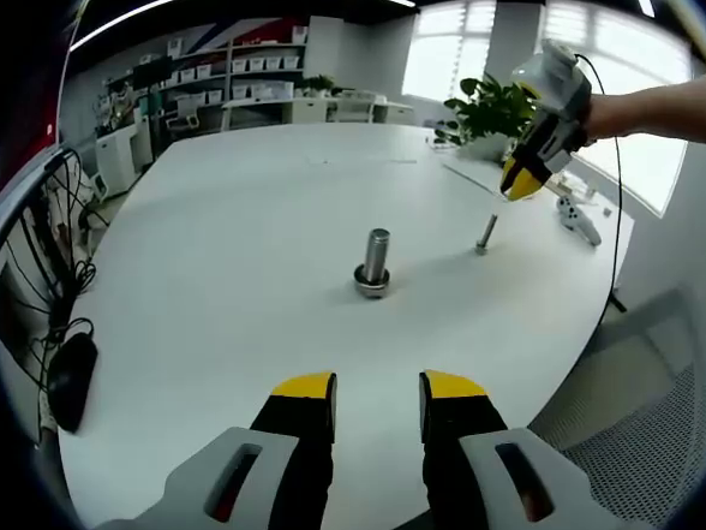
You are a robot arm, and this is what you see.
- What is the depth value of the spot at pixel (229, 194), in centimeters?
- 40.8 centimeters
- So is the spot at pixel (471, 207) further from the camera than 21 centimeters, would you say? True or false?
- true
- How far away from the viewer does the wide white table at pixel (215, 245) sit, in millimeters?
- 297 millimeters
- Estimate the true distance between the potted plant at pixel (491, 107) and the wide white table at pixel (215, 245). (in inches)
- 38.6 inches
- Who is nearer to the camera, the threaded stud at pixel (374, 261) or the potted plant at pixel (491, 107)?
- the threaded stud
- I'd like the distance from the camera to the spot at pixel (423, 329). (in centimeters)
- 22.7 centimeters
